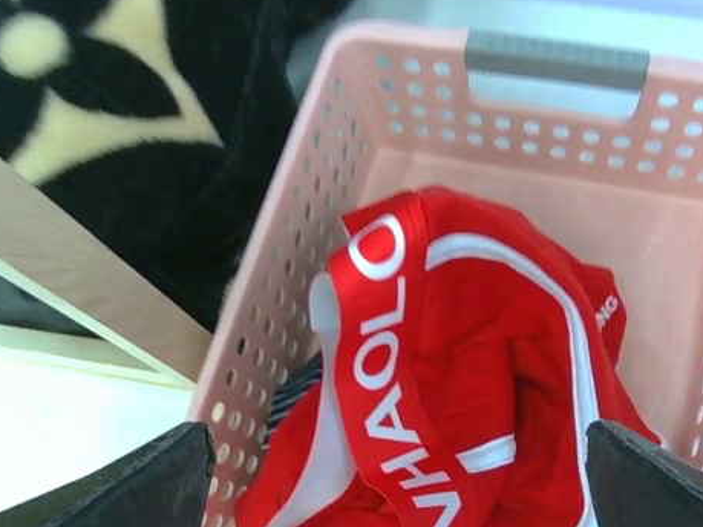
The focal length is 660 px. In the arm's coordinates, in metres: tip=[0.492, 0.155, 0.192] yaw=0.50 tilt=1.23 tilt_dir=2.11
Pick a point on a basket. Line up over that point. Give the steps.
Basket: pixel (660, 189)
Going straight down, the gripper lands at: (427, 485)
Offset right in the picture ~ 0.117 m
Offset up in the picture ~ 0.162 m
Picture right, in the arm's axes = (cos(yaw), sin(yaw)) = (cos(0.50), sin(0.50)) = (0.878, 0.479)
Picture up, in the arm's axes = (-sin(yaw), cos(yaw)) = (-0.479, 0.878)
Move = offset right * picture right + offset up * picture up = 0.117 * (0.878, 0.479) + 0.162 * (-0.479, 0.878) = (0.025, 0.198) m
New position = tip + move = (0.492, 0.155) + (0.025, 0.198) = (0.517, 0.353) m
Length of the move = sqrt(0.025**2 + 0.198**2) = 0.200 m
Lined up to begin with (within 0.02 m)? 0.200 >= 0.02, so no
